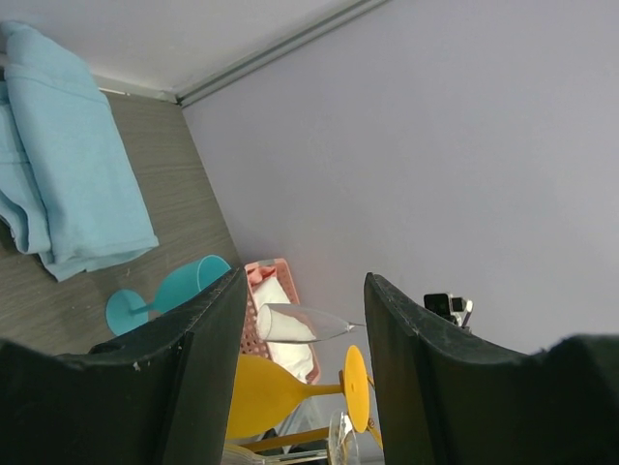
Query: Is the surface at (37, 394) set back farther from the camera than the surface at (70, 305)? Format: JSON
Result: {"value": false}
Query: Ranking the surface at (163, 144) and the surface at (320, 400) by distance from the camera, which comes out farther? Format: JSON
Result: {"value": "surface at (320, 400)"}
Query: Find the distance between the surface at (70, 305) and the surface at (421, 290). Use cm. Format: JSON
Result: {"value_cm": 68.2}
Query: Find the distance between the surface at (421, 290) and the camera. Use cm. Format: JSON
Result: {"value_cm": 86.4}
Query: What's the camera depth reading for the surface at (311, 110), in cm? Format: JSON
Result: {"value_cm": 84.9}
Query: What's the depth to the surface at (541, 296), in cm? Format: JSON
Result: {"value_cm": 79.5}
